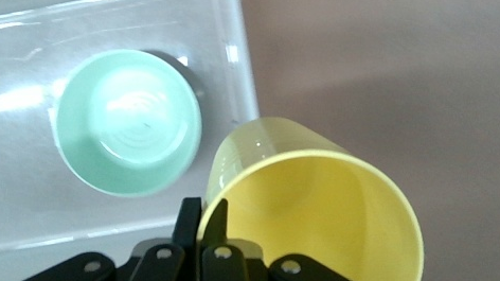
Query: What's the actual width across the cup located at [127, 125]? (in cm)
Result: 12.7 cm
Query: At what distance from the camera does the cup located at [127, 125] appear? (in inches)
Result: 14.8 in
